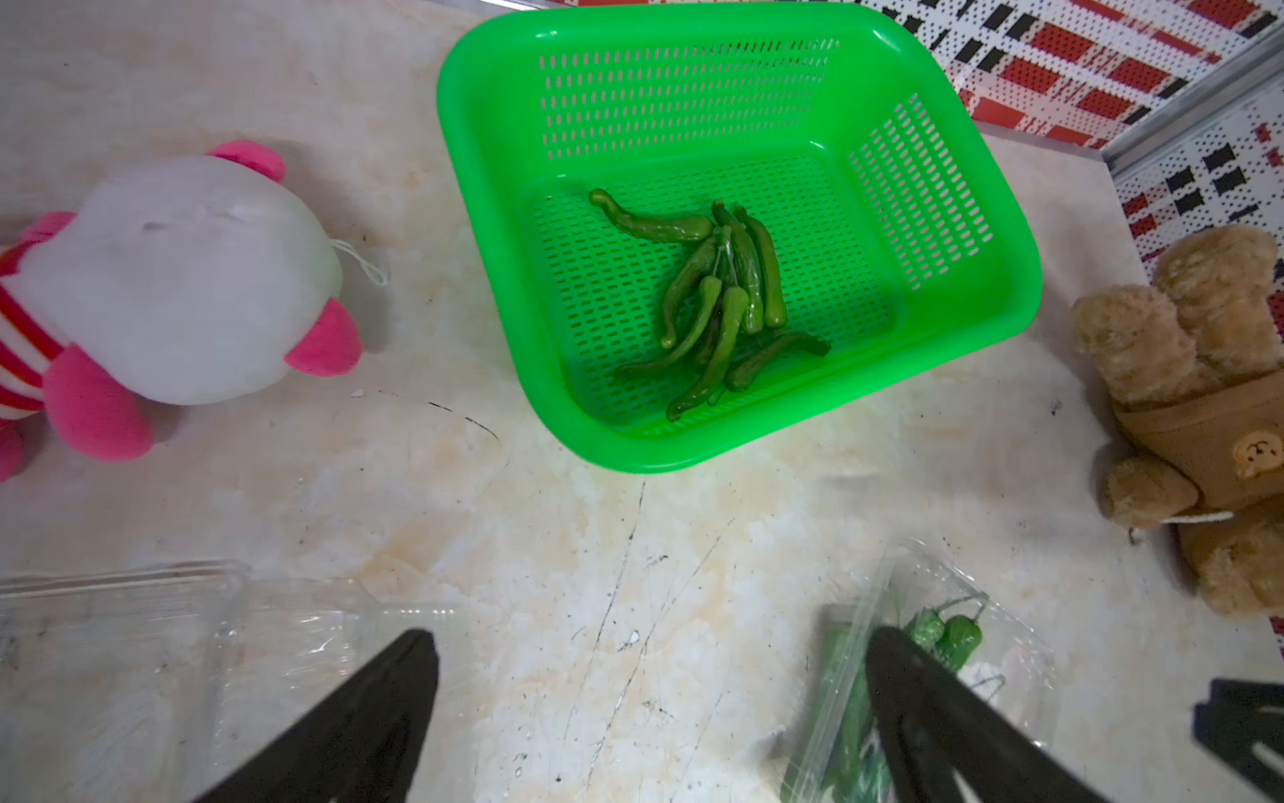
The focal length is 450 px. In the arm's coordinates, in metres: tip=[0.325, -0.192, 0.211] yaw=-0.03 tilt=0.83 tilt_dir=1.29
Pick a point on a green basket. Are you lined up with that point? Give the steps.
Green basket: pixel (791, 110)
Spot straight below the gripper: (564, 593)
Gap right in the picture ≈ 0.174 m
Gap up in the picture ≈ 0.370 m
Picture right, in the arm's axes = (cos(yaw), sin(yaw)) = (cos(-0.03), sin(-0.03)) = (1.000, -0.030)
Picture up, in the arm's axes = (-sin(yaw), cos(yaw)) = (0.030, 1.000)
Move = gap right × picture right + gap up × picture up = 0.174 × (1.000, -0.030) + 0.370 × (0.030, 1.000) = (0.185, 0.365) m
Goal = tip + move = (0.325, -0.192) + (0.185, 0.365) = (0.510, 0.173) m
Length of the move = √(0.185² + 0.365²) = 0.409 m
Lined up (within 0.02 m)? 0.409 ≥ 0.02, so no
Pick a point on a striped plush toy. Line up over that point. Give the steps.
Striped plush toy: pixel (167, 296)
Spot straight below the gripper: (564, 593)
Gap right in the picture ≈ -0.189 m
Gap up in the picture ≈ 0.122 m
Picture right, in the arm's axes = (cos(yaw), sin(yaw)) = (cos(-0.03), sin(-0.03)) = (1.000, -0.030)
Picture up, in the arm's axes = (-sin(yaw), cos(yaw)) = (0.030, 1.000)
Move = gap right × picture right + gap up × picture up = -0.189 × (1.000, -0.030) + 0.122 × (0.030, 1.000) = (-0.185, 0.128) m
Goal = tip + move = (0.325, -0.192) + (-0.185, 0.128) = (0.140, -0.064) m
Length of the move = √((-0.185)² + 0.128²) = 0.225 m
Lined up to begin with (within 0.02 m)? 0.225 ≥ 0.02, so no
